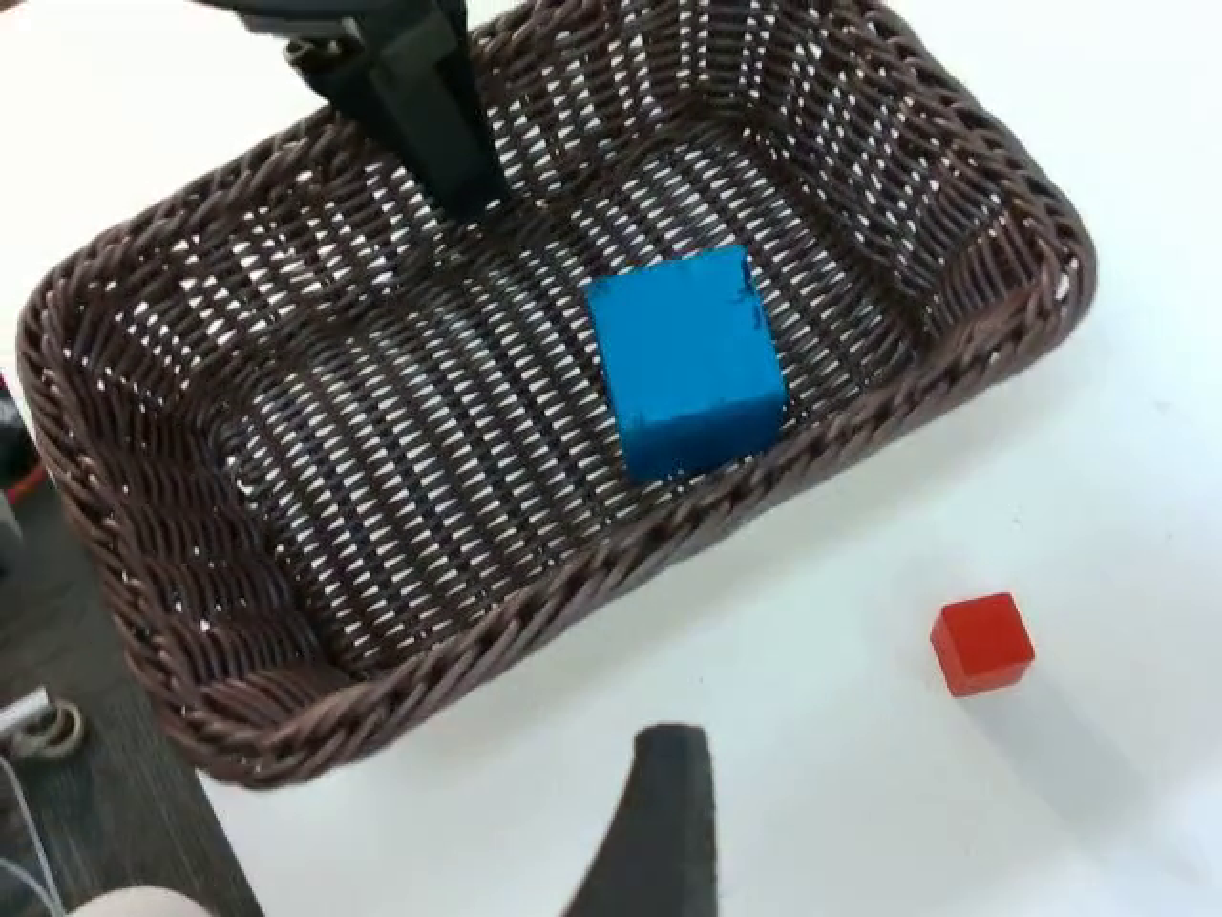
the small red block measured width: 0.037 meters.
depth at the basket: 0.361 meters.
